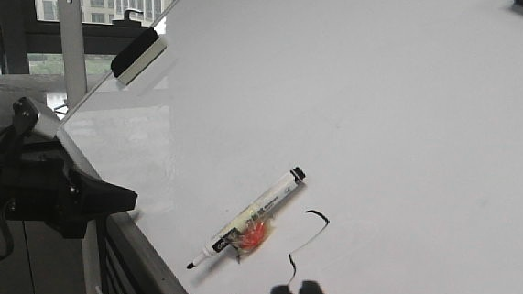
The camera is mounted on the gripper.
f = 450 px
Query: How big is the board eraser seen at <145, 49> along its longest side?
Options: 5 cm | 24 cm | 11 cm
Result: 11 cm
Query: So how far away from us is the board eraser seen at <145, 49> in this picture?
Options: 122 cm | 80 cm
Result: 80 cm
